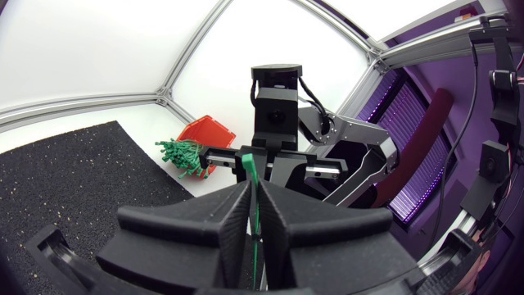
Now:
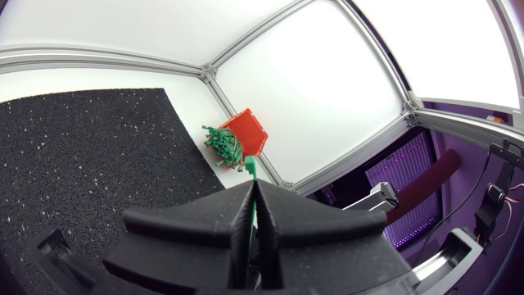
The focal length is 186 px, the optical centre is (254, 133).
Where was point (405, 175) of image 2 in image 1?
[404, 131]
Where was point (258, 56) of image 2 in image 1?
[204, 63]
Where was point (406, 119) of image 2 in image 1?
[375, 67]
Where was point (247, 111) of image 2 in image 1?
[207, 117]
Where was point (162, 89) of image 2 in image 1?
[115, 122]
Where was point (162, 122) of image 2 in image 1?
[118, 151]
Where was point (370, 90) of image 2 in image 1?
[326, 53]
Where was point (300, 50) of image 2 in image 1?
[242, 41]
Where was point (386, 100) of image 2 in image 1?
[346, 57]
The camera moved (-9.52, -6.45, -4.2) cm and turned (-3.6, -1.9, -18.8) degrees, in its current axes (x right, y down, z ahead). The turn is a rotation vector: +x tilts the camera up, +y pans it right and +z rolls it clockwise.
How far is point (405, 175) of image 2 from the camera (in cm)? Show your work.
In image 1: (404, 131)
Lens distortion: too large to triangulate
Estimated depth ≈ 203.6 cm
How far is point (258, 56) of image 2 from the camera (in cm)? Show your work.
In image 1: (204, 63)
Lens distortion: too large to triangulate
Estimated depth ≈ 79.3 cm
